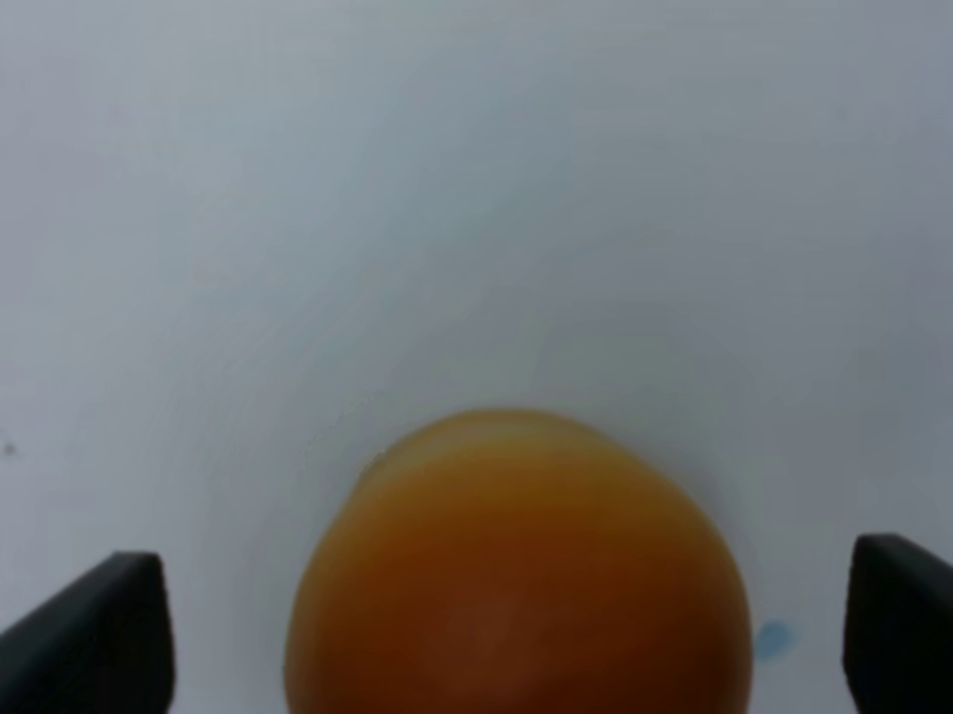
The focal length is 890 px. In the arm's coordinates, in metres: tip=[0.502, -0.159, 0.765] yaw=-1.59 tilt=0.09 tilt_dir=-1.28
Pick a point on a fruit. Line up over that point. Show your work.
Fruit: at (514, 571)
Where the gripper would land: (508, 592)
Gap right in the image ~ 0.000 m
Gap up in the image ~ 0.004 m
Image right, in the arm's axes = (cos(yaw), sin(yaw)) = (cos(-1.59), sin(-1.59)) = (-0.019, -1.000)
Image up, in the arm's axes = (-sin(yaw), cos(yaw)) = (1.000, -0.019)
Move = gap right * image right + gap up * image up = 0.000 * (-0.019, -1.000) + 0.004 * (1.000, -0.019) = (0.004, 0.000) m
New position = tip + move = (0.502, -0.159) + (0.004, 0.000) = (0.506, -0.159) m
Distance to move = sqrt(0.004**2 + 0.000**2) = 0.004 m
Already lined up (within 0.02 m)? 0.004 < 0.02, so yes
